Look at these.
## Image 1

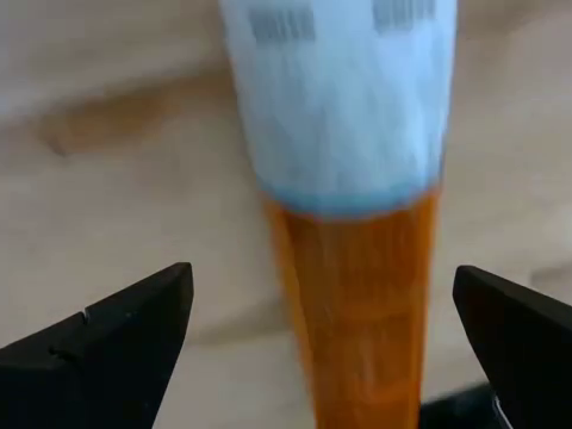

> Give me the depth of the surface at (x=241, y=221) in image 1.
14.3cm
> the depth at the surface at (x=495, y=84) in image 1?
13.2cm
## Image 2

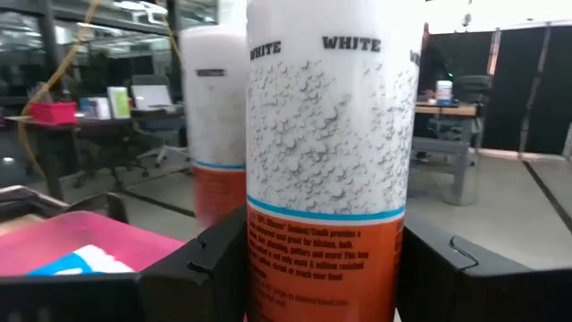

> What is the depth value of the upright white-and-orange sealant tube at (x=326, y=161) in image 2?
6.5cm
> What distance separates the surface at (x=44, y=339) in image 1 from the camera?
6.4cm
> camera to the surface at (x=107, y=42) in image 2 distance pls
330.5cm
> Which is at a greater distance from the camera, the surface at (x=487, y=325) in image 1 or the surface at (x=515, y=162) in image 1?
the surface at (x=515, y=162) in image 1
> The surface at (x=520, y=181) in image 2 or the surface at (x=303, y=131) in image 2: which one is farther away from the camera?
the surface at (x=520, y=181) in image 2
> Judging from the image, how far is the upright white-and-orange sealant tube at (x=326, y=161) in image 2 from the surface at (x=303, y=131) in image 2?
0.8cm
